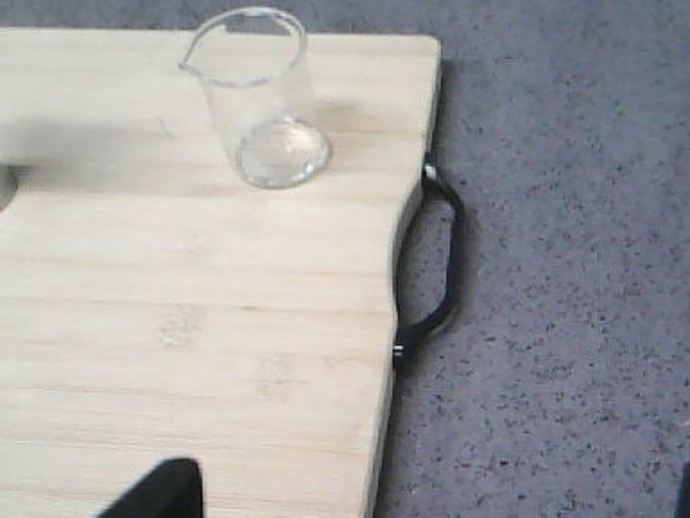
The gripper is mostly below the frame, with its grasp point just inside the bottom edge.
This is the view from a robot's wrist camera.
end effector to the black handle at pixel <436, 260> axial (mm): 263
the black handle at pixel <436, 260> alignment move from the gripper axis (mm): left: 4, down: 57
